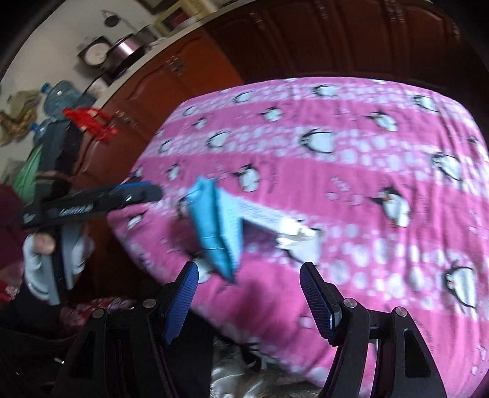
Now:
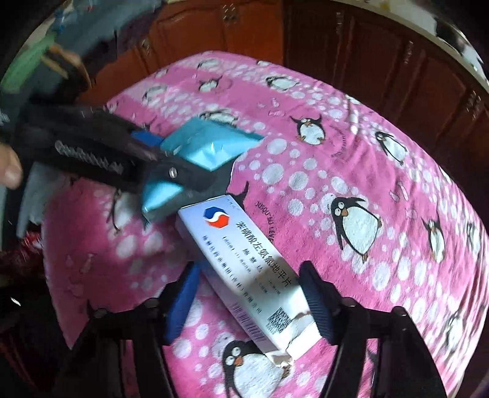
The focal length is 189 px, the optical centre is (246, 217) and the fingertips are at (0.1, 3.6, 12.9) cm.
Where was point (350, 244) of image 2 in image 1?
[319, 151]
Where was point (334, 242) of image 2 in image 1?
[309, 155]
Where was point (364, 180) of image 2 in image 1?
[313, 119]
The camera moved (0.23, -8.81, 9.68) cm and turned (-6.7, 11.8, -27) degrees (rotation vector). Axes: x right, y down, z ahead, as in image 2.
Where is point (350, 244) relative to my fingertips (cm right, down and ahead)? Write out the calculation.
Same point in image 1: (319, 151)
Lens distortion: too large to triangulate
Estimated depth ~ 12.9 cm
Right of the camera ~ 8.1 cm
Down from the camera ~ 2.1 cm
From the fingertips = (right, down, depth) - fingertips = (8.1, 2.1, 12.9) - (0.1, 3.6, 12.9) = (8.0, -1.5, 0.0) cm
Between the fingers? no
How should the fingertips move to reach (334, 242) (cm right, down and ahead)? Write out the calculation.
Same point in image 1: (309, 155)
Lens distortion: small
With the camera's turn undone = (309, 155) rotated by (6.7, -11.8, 27) degrees = (296, 161)
Disparity in y = 161 - 242 = -81 px
Pixels from centre = 161 - 217 = -56 px
Depth = (focal length * move down - pixels from centre * move ahead) / disparity = (189 * (-8.81) - (-56) * 9.68) / (-81) = (-1665.09 - (-542.08)) / (-81) = -1123.01 / (-81) = 13.9 cm
Right of the camera ~ 7.0 cm
Down from the camera ~ 2.0 cm
From the fingertips = (right, down, depth) - fingertips = (7.0, 2.0, 13.9) - (0.1, 3.6, 12.9) = (6.9, -1.6, 1.0) cm
Between the fingers? no
